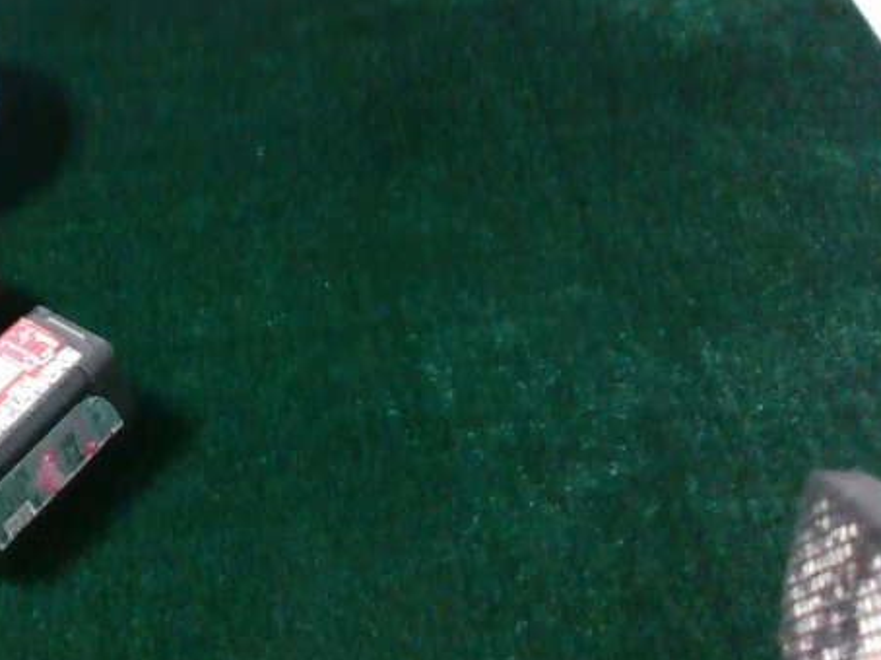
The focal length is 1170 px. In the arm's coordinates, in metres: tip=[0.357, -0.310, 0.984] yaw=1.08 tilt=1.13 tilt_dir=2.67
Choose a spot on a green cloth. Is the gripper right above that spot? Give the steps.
Green cloth: at (511, 286)
Going straight down, the gripper lands: below the picture
Offset right in the picture ~ 0.076 m
Offset up in the picture ~ 0.258 m
Picture right, in the arm's axes = (cos(yaw), sin(yaw)) = (cos(1.08), sin(1.08)) = (0.471, 0.882)
Picture up, in the arm's axes = (-sin(yaw), cos(yaw)) = (-0.882, 0.471)
Move = offset right * picture right + offset up * picture up = 0.076 * (0.471, 0.882) + 0.258 * (-0.882, 0.471) = (-0.192, 0.189) m
Goal = tip + move = (0.357, -0.310) + (-0.192, 0.189) = (0.165, -0.121) m
Distance to move = sqrt((-0.192)**2 + 0.189**2) = 0.269 m
Lined up (within 0.02 m)? 0.269 >= 0.02, so no
